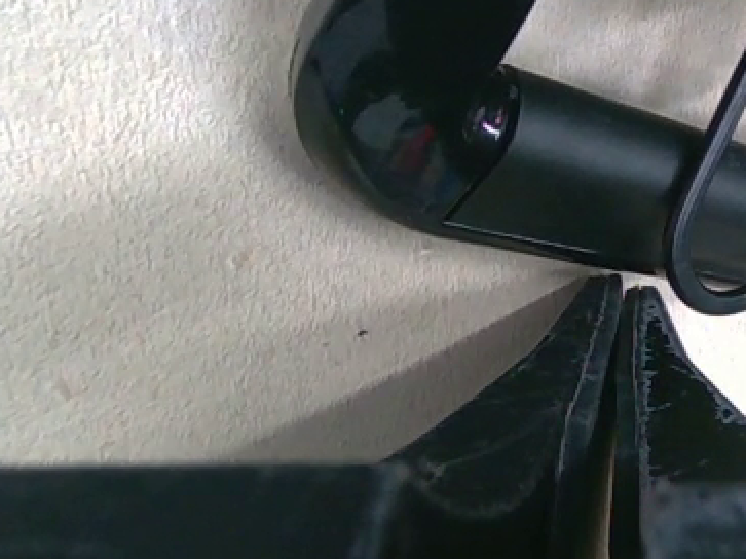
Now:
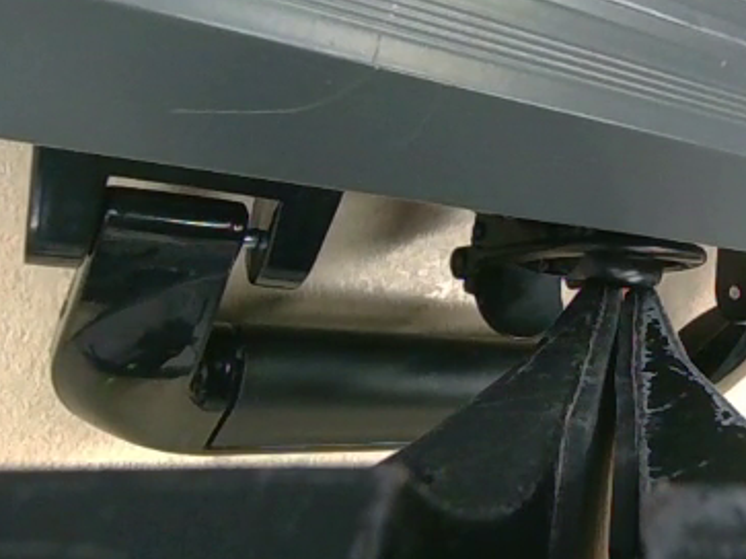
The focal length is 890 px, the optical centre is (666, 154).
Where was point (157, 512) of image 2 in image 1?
on the gripper
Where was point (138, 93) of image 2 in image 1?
out of view
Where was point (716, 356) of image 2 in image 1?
out of view
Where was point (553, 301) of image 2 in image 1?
out of view
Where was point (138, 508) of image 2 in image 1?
on the gripper
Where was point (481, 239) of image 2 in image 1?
out of view
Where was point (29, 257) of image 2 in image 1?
out of view
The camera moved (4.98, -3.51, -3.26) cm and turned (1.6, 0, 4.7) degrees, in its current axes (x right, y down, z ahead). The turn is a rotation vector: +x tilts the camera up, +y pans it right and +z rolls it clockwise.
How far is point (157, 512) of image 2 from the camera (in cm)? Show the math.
In image 1: it moves with the camera, so can't triangulate
Estimated depth ≈ 3.3 cm
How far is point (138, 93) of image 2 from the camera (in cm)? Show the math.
In image 1: out of view, so can't triangulate
Estimated depth ≈ 6.9 cm
